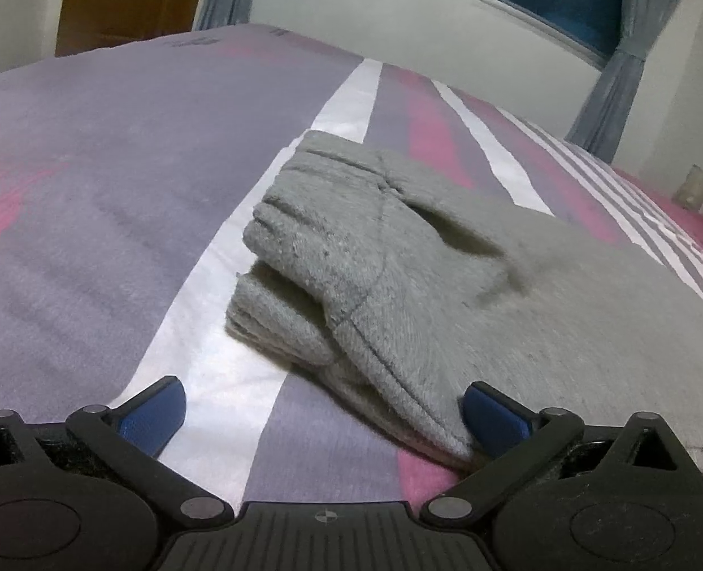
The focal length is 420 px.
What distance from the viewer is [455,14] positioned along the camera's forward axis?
1581 millimetres

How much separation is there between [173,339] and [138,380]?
2.1 cm

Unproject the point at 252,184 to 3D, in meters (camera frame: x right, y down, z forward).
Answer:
(-0.055, -0.057, 0.226)

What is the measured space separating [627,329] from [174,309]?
0.782ft

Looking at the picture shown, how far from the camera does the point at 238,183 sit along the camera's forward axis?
0.222 meters

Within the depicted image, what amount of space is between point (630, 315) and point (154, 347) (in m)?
0.264

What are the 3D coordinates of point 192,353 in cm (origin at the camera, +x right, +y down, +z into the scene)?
(-5.1, 2.2, 12.7)

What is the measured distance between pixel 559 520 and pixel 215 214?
18.4cm

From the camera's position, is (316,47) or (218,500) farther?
(316,47)

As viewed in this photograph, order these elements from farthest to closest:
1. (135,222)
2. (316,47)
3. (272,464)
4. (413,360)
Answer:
(316,47) > (135,222) > (413,360) > (272,464)

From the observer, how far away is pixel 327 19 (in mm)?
1594

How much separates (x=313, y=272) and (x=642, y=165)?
2.479 m

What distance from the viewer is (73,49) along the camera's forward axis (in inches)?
60.48

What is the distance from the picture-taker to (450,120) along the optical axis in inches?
23.56

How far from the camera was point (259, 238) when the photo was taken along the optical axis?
139 millimetres

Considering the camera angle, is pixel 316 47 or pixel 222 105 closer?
pixel 222 105

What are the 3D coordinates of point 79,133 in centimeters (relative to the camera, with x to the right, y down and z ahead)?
(-16.6, -9.5, 20.7)

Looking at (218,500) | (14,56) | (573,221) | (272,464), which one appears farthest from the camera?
(14,56)

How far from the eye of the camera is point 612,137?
172.1cm

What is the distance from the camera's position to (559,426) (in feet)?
0.288

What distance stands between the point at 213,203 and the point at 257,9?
183.6cm

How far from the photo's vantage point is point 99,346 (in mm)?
113
